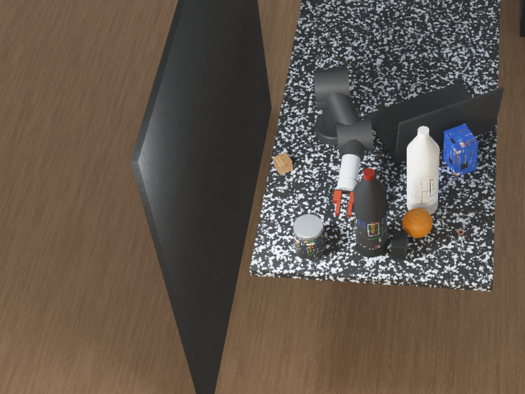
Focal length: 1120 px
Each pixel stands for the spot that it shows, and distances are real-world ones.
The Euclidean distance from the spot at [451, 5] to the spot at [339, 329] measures 1.20 meters.
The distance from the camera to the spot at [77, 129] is 4.80 meters.
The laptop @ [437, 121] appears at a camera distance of 3.21 meters.
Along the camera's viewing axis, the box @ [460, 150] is 3.19 meters out.
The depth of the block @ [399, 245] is 3.07 meters.
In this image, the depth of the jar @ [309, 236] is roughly 3.06 meters.
